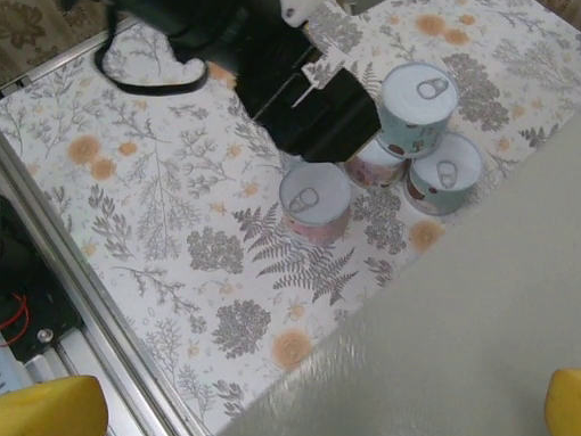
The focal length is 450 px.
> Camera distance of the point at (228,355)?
18.1 inches
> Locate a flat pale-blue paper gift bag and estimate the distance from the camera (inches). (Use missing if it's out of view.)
missing
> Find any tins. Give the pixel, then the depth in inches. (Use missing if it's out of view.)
(316,203), 18.0 inches
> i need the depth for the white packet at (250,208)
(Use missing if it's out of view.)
missing
